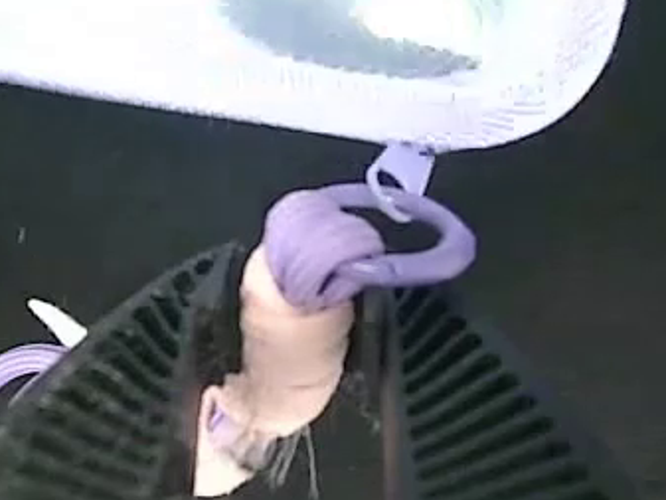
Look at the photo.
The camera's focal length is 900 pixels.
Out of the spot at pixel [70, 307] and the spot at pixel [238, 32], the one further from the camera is the spot at pixel [70, 307].
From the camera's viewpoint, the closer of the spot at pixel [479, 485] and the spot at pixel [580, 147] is the spot at pixel [479, 485].
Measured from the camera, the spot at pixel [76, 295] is twenty-three centimetres away.
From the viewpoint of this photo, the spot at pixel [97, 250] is twenty-three centimetres away.
